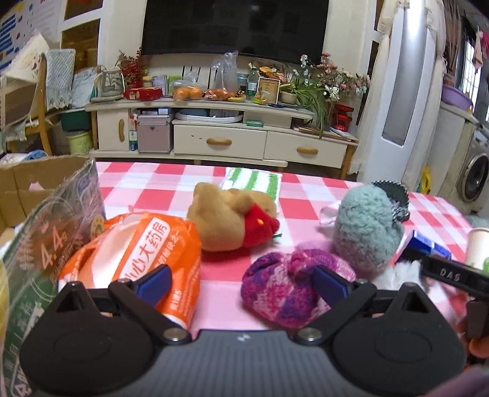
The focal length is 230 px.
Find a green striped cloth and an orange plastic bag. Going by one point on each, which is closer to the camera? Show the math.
Green striped cloth: at (254, 183), depth ≈ 31.9 cm
Orange plastic bag: at (134, 253), depth ≈ 12.2 cm
Comparison: 12.2 < 31.9
Closer: orange plastic bag
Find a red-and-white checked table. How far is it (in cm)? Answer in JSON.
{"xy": [159, 186], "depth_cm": 32.9}
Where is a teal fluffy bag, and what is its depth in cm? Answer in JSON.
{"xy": [367, 229], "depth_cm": 14.9}
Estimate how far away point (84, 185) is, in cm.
15.8
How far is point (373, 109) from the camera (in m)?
1.074
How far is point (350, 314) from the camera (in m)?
0.068
